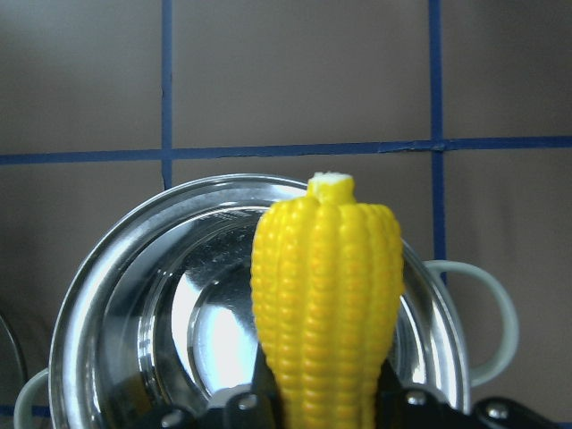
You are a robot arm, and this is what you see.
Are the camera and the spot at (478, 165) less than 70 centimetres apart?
Yes
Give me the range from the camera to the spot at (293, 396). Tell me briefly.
I'd say 12.0 centimetres.
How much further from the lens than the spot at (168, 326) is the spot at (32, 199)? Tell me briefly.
7.3 centimetres, approximately.
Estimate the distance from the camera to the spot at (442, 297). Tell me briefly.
About 22.0 centimetres.
